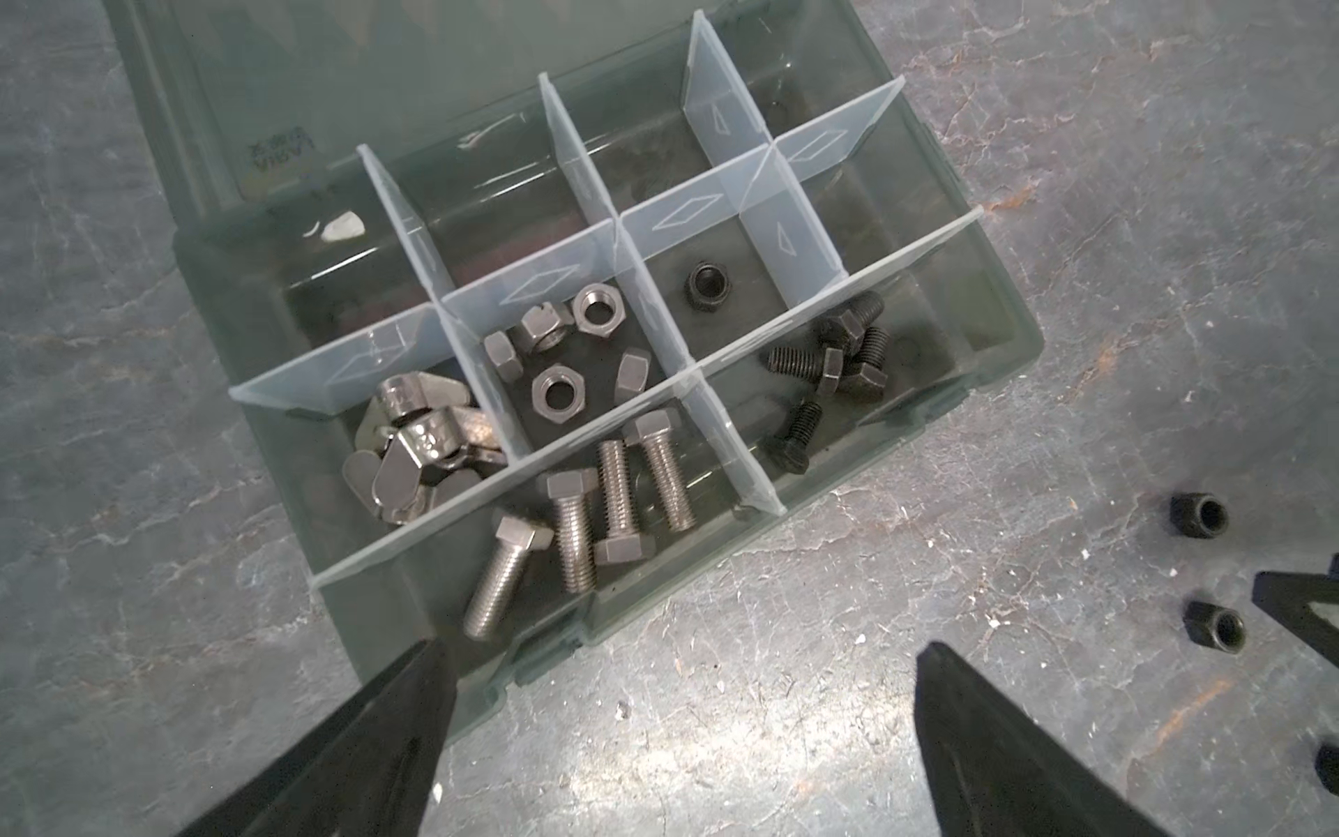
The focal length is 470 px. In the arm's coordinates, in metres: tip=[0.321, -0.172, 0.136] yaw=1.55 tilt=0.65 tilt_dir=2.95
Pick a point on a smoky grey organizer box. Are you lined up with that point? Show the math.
Smoky grey organizer box: at (963, 305)
Where the gripper would land if it went straight down: (645, 590)
Offset right in the picture ≈ 0.159 m
Offset up in the picture ≈ 0.119 m
Picture right, in the arm's axes = (cos(yaw), sin(yaw)) = (cos(1.55), sin(1.55)) = (0.021, 1.000)
Picture up, in the arm's axes = (-sin(yaw), cos(yaw)) = (-1.000, 0.021)
Move = offset right × picture right + offset up × picture up = 0.159 × (0.021, 1.000) + 0.119 × (-1.000, 0.021) = (-0.116, 0.161) m
Target = tip + move = (0.321, -0.172) + (-0.116, 0.161) = (0.205, -0.011) m
Distance to move = √((-0.116)² + 0.161²) = 0.198 m
Lined up (within 0.02 m)? 0.198 ≥ 0.02, so no
